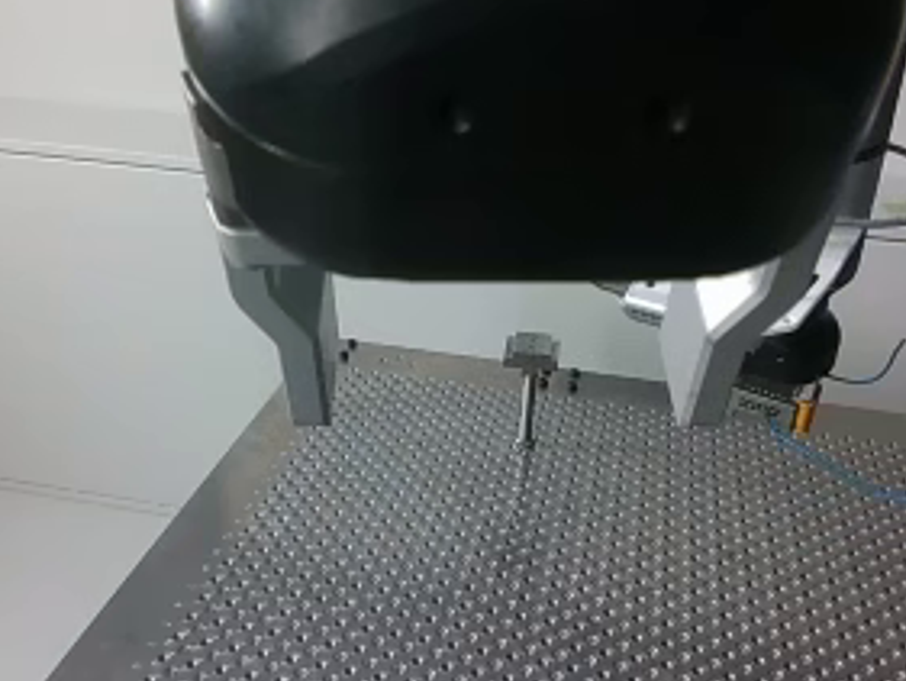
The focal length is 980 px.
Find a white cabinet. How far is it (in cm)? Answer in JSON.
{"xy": [43, 324], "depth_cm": 173.4}
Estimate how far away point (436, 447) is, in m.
0.88
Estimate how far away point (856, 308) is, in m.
1.35
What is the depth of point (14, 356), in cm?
178.4
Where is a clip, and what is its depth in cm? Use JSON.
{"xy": [530, 372], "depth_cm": 80.8}
